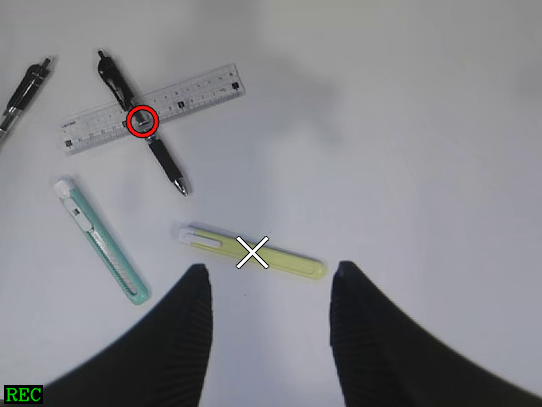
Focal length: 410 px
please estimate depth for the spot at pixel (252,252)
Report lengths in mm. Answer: 354 millimetres
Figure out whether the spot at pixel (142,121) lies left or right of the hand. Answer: left
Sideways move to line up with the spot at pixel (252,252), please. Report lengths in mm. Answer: left by 10 millimetres
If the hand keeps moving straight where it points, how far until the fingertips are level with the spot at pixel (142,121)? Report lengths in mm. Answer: 254 millimetres
